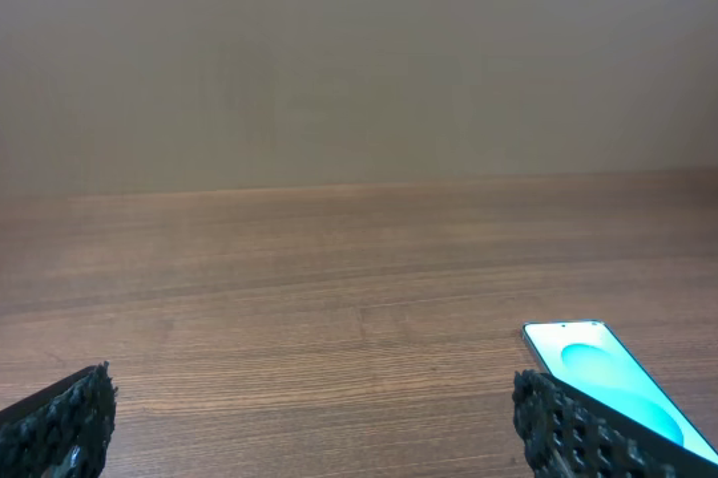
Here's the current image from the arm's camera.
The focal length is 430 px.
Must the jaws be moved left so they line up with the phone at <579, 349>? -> no
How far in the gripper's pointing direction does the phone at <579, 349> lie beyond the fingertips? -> Roughly 19.1 cm.
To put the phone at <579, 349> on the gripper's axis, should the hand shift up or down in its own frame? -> Down.
